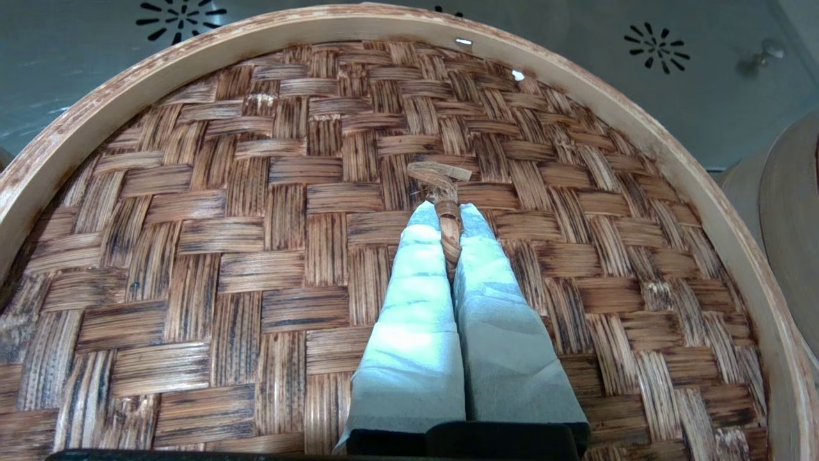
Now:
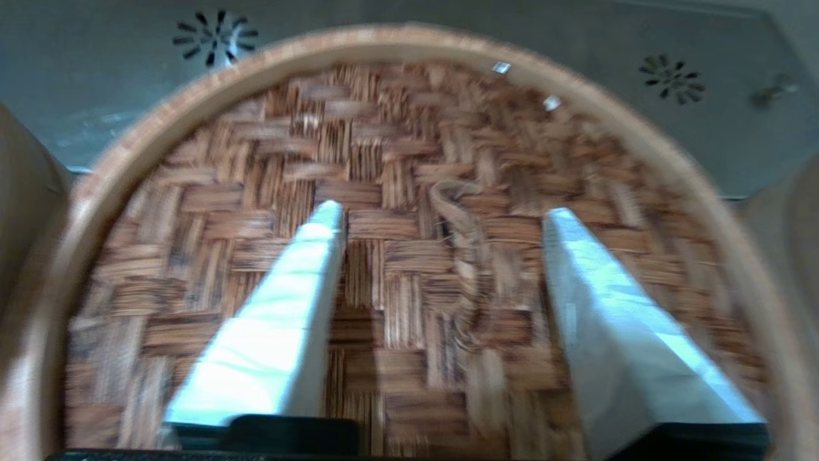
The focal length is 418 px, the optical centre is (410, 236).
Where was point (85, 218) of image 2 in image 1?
[13, 209]
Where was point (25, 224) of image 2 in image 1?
out of view
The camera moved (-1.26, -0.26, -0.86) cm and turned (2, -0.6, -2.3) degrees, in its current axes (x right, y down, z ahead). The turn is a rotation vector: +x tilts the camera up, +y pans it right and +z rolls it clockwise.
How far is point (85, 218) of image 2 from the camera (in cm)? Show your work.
Same point in image 1: (13, 209)
Lens distortion: small
Corrected for the turn = (13, 209) rotated by (-2, 0.6, 2.3) degrees = (23, 208)
Parallax in x = 23 − 85 = -62 px
Pixels from centre = 23 − 410 = -387 px
Depth = (focal length × move right − pixels from centre × move ahead) ÷ parallax = (418 × (-1.26) − (-387) × (-0.86)) ÷ (-62) = (-526.68 − 332.82) ÷ (-62) = -859.5 ÷ (-62) = 13.9 cm
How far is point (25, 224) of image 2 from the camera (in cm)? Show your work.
Same point in image 1: out of view, so can't triangulate
Depth ≈ 14.5 cm
